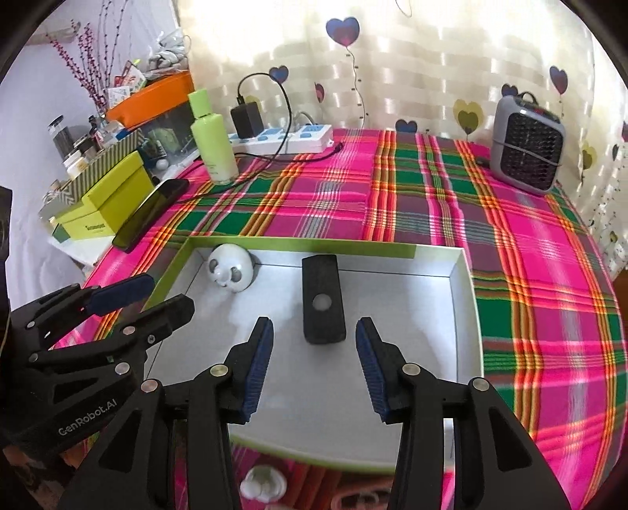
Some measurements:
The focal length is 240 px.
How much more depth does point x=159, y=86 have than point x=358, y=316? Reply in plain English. Around 0.155 meters deeper.
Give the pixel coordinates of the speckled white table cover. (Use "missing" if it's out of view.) missing
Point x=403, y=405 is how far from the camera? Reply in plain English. The depth is 0.065 meters.
